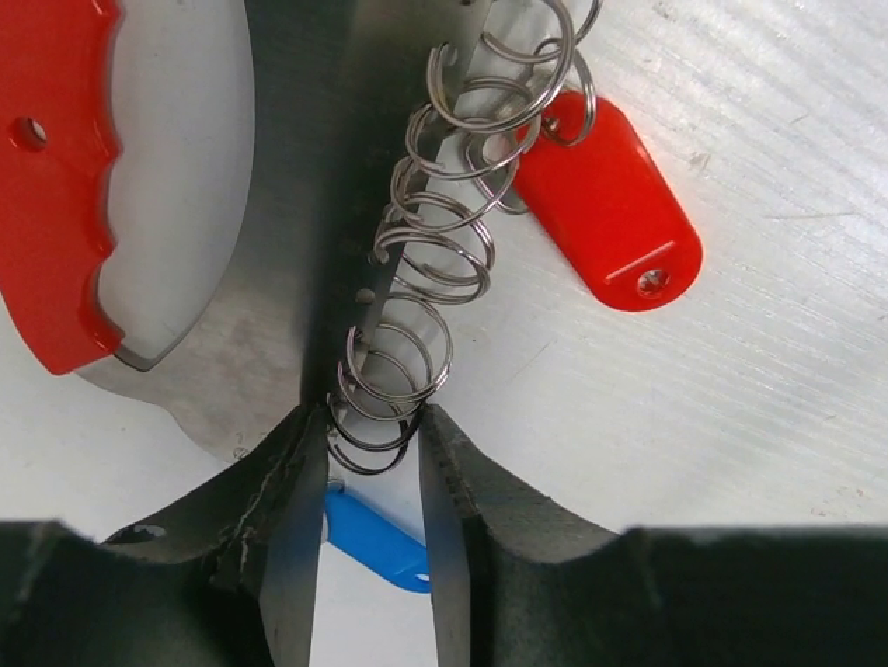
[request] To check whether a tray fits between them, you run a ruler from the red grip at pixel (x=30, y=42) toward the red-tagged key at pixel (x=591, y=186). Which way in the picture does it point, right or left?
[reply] right
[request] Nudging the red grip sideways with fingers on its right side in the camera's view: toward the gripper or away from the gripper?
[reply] away from the gripper
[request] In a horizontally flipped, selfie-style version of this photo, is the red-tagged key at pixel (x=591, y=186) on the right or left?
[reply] left
